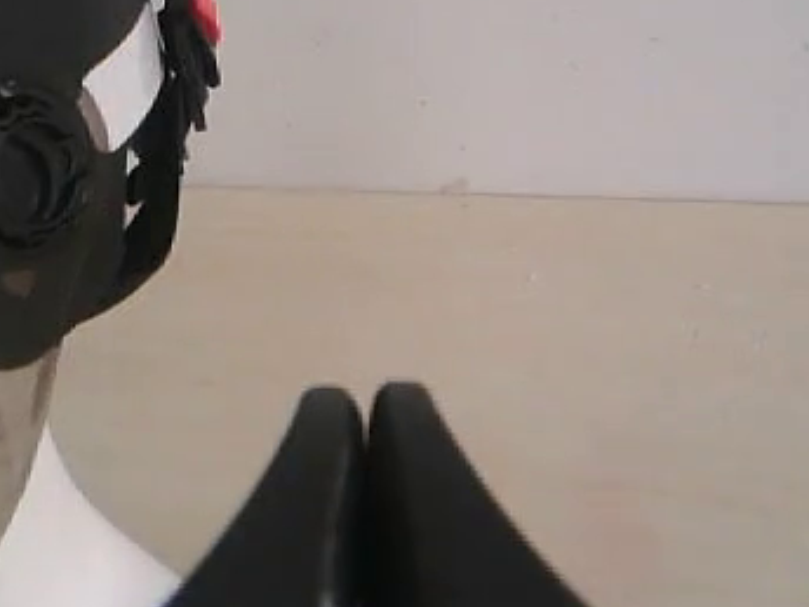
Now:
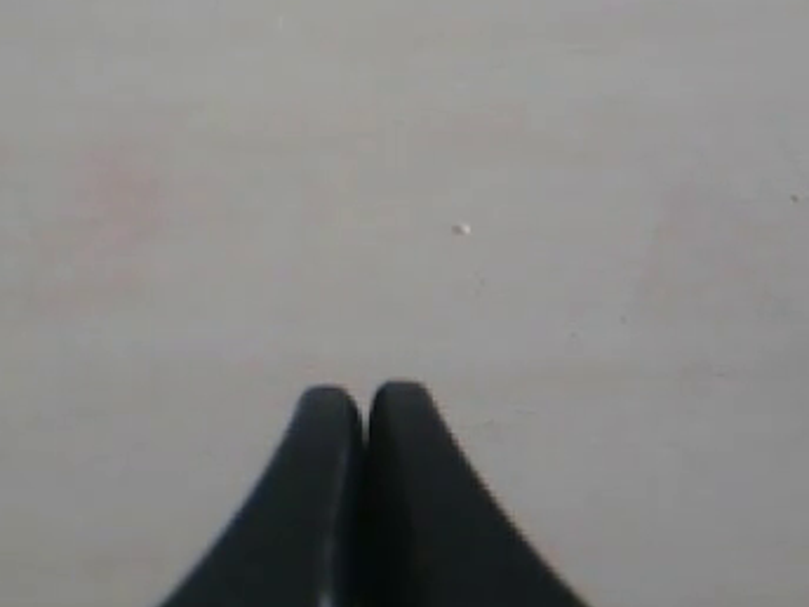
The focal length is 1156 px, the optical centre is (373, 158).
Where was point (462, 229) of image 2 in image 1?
out of view
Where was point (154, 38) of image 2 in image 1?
[637, 364]
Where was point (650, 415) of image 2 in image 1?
out of view
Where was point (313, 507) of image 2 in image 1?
on the gripper
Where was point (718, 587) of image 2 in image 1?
out of view
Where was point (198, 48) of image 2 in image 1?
[680, 379]
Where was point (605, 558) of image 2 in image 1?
out of view
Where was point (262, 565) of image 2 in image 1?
on the gripper
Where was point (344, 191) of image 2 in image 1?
out of view
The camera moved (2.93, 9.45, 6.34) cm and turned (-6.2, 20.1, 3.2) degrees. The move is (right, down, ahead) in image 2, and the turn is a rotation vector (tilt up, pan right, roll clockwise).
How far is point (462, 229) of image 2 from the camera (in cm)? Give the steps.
In image 1: out of view, so can't triangulate
Depth by eye ≈ 43.1 cm
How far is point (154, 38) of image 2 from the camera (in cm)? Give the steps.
In image 1: (637, 364)
Lens distortion: small
Corrected for the turn = (637, 364) rotated by (6.2, -20.1, -3.2) degrees = (233, 230)
Shift in y = 230 − 38 = 192 px
Pixels from centre = 230 − 158 = 72 px
Depth = (focal length × move down − pixels from centre × move ahead) ÷ shift = (1156 × 9.45 − 72 × 6.34) ÷ 192 = (10924.2 − 456.48) ÷ 192 = 10467.72 ÷ 192 = 54.5 cm
